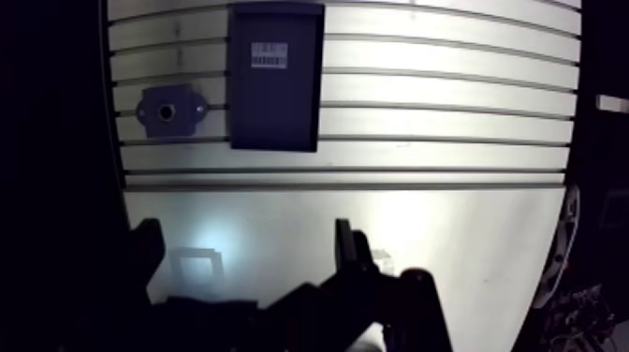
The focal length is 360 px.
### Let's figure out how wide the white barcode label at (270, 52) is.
5 cm.

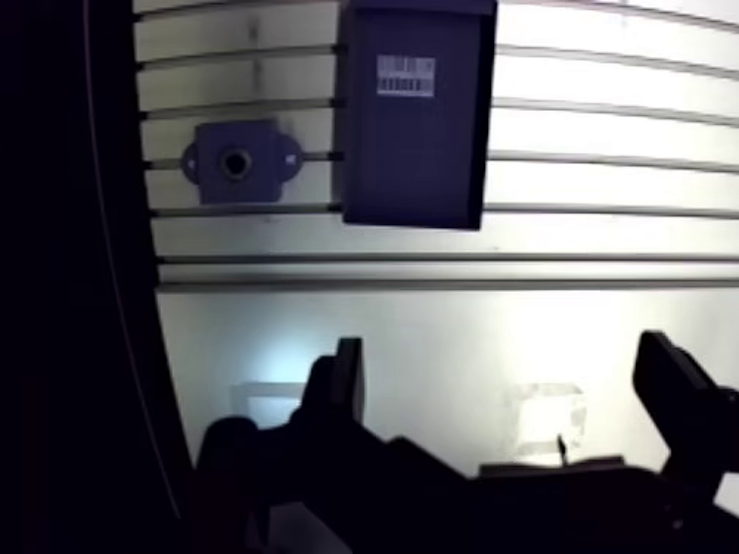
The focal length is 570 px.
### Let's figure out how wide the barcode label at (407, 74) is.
5 cm.

